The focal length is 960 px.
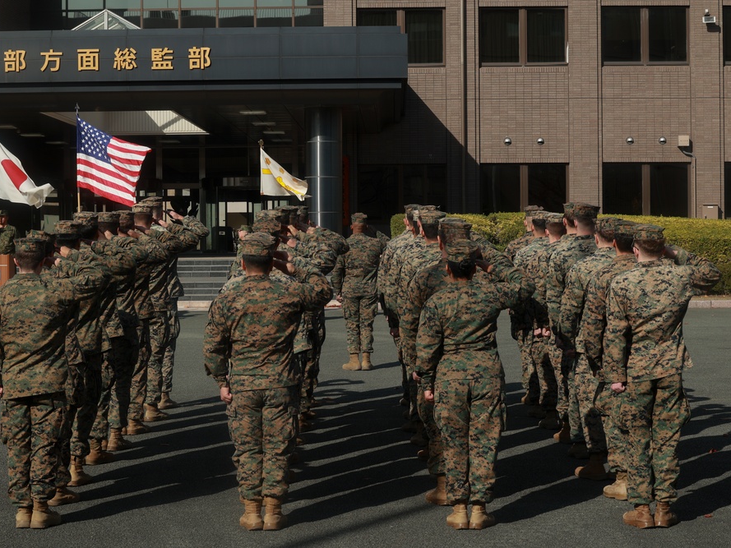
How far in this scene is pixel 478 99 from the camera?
30273mm

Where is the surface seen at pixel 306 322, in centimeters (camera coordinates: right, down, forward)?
(-56, 46, 914)

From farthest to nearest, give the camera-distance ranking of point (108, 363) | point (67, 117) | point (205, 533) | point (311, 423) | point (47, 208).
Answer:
point (47, 208)
point (67, 117)
point (311, 423)
point (108, 363)
point (205, 533)

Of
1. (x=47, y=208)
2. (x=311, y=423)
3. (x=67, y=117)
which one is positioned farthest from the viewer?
(x=47, y=208)

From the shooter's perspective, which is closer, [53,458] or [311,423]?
[53,458]

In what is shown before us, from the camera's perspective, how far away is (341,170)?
26871 mm

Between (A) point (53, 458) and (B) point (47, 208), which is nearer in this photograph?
(A) point (53, 458)

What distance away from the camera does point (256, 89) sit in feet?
80.5

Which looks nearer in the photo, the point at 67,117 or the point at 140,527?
the point at 140,527

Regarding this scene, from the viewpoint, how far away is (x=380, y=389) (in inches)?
480

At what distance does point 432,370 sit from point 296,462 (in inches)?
94.3

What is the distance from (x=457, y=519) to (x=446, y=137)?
24.6 m

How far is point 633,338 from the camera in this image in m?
6.66

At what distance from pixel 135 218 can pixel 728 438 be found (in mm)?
6331

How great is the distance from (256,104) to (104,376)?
17645mm

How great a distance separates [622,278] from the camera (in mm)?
6691

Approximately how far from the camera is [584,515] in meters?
6.93

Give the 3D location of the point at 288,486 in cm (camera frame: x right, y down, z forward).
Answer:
(-55, 152, 688)

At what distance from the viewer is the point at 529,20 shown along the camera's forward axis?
30.6 metres

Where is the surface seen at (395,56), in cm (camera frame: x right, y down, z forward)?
(75, -551, 2432)

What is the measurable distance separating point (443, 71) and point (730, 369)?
19.0m

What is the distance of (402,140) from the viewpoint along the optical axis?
3051 cm

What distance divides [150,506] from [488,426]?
2.66 meters
